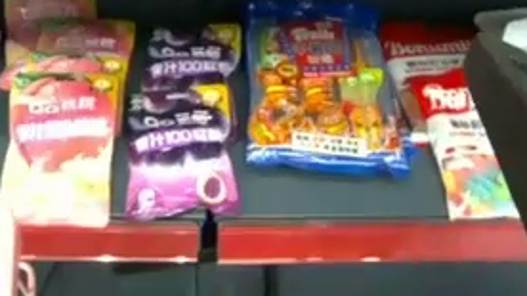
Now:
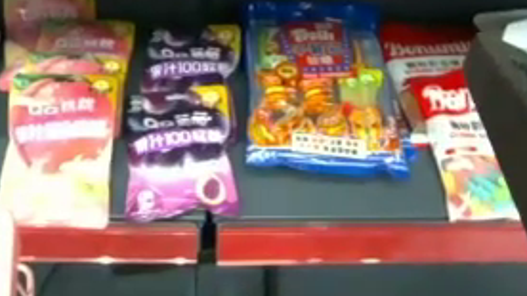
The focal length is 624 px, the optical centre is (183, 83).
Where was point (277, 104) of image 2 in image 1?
[278, 103]
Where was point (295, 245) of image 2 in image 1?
[295, 243]
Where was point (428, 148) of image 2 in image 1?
[428, 146]
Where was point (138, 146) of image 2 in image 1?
[139, 144]
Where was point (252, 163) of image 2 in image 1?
[253, 161]
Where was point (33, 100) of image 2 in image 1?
[34, 99]
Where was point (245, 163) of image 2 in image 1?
[245, 161]
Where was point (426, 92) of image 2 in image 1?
[426, 91]
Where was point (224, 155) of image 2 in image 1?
[224, 154]
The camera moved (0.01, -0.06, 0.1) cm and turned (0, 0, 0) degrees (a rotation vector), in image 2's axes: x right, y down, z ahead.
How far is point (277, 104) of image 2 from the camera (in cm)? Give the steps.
In image 1: (278, 103)
Lens distortion: small
With the camera's turn undone = (278, 103) rotated by (0, 0, 0) degrees = (278, 103)
Parallax in x = 278 - 277 = 1 px, too small to triangulate
Estimated depth ≈ 65.1 cm
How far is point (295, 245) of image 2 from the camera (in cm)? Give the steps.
In image 1: (295, 243)
Lens distortion: small
With the camera's turn undone = (295, 243) rotated by (0, 0, 0) degrees = (295, 243)
Parallax in y = 243 - 245 = -2 px, too small to triangulate
Estimated depth ≈ 60.3 cm
